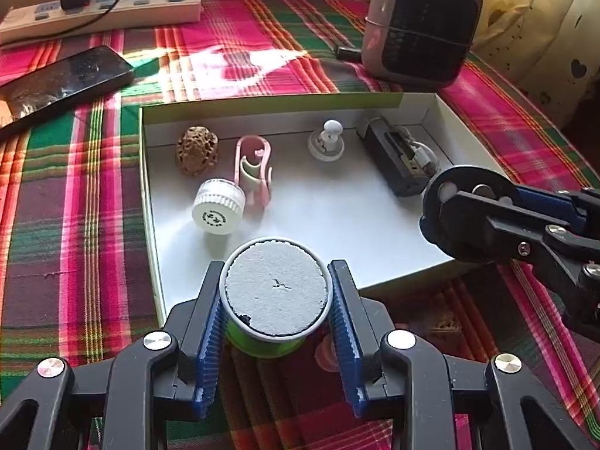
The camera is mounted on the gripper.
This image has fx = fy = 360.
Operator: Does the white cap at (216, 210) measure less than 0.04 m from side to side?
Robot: Yes
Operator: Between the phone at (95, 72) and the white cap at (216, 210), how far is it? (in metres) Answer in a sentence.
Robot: A string stretched from the white cap at (216, 210) to the phone at (95, 72) would measure 0.190 m.
